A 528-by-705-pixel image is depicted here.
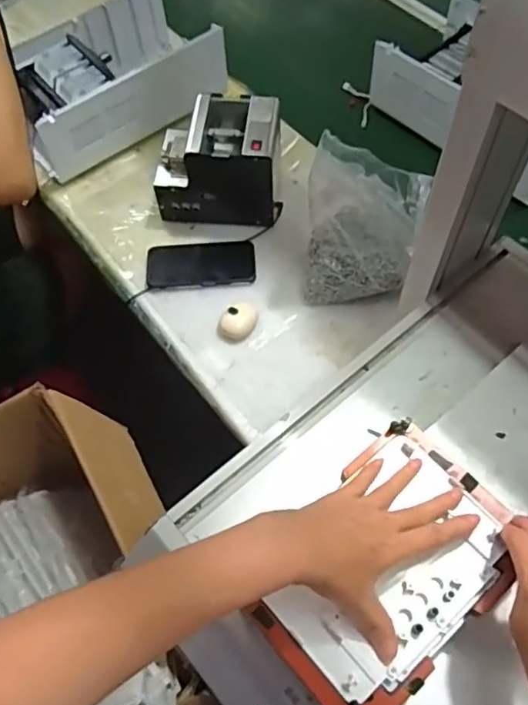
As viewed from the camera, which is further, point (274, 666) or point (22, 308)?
point (22, 308)

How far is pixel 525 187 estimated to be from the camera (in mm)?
925

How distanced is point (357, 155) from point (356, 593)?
0.499 metres

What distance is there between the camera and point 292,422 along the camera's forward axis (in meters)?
0.606

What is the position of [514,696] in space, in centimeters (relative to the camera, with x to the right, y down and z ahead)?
(21.1, 29.0, 47.9)

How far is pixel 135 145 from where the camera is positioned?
1057 millimetres

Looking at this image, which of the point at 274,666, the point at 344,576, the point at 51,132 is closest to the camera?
the point at 344,576

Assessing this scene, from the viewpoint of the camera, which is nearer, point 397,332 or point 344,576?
point 344,576

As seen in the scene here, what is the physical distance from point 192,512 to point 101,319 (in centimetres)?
85.9

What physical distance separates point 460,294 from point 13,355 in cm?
93.9

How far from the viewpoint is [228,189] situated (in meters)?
0.890

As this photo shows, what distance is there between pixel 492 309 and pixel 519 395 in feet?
0.386

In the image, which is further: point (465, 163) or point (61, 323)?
point (61, 323)

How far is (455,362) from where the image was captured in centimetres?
63.0

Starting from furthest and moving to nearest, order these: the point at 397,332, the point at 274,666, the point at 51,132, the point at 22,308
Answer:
the point at 22,308, the point at 51,132, the point at 397,332, the point at 274,666

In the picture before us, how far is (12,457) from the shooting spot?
0.786m

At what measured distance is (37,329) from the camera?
1251 millimetres

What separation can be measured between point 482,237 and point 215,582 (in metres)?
0.502

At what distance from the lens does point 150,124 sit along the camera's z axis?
104.4 cm

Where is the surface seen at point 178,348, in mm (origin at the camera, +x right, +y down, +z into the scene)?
(-122, -5, 844)

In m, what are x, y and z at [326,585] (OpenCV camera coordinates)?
(0.043, 0.161, 0.397)

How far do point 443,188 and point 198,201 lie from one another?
45.5 cm

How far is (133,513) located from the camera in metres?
0.697
